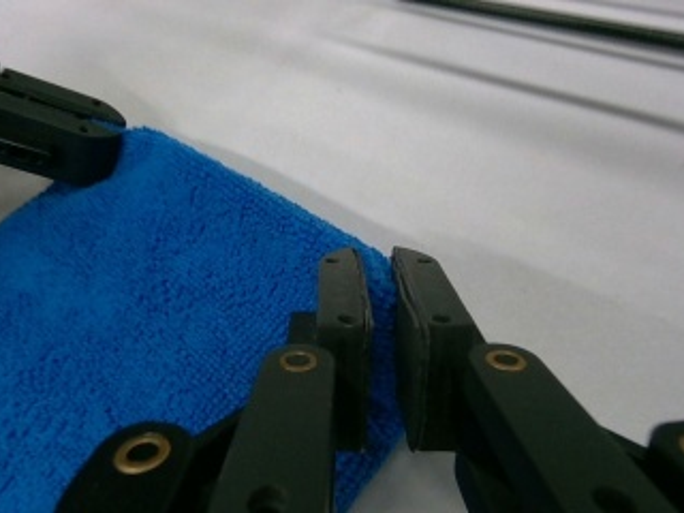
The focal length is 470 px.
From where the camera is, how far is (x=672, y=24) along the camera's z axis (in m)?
0.13

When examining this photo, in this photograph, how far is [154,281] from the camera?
4.59 inches

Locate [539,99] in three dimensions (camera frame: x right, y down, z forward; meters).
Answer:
(0.058, -0.046, 0.137)

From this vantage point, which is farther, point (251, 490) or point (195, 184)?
point (195, 184)

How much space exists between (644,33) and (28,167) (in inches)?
7.77

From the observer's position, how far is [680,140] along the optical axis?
0.12 metres

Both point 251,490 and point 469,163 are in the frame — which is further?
point 469,163

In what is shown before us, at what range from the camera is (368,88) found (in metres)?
0.16

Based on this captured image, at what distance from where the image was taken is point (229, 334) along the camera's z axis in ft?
0.32

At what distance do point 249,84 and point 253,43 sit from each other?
0.02 m

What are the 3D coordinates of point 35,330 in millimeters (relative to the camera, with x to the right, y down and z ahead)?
(-82, 20, 123)

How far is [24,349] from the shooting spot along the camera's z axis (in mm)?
119

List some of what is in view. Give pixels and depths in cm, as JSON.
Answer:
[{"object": "cloth", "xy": [140, 321], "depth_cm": 11.1}]

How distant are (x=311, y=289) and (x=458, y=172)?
6.2cm

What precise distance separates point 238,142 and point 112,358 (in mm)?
88

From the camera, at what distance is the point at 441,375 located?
74 mm

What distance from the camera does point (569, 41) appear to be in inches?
5.60

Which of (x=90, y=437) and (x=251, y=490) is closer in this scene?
(x=251, y=490)
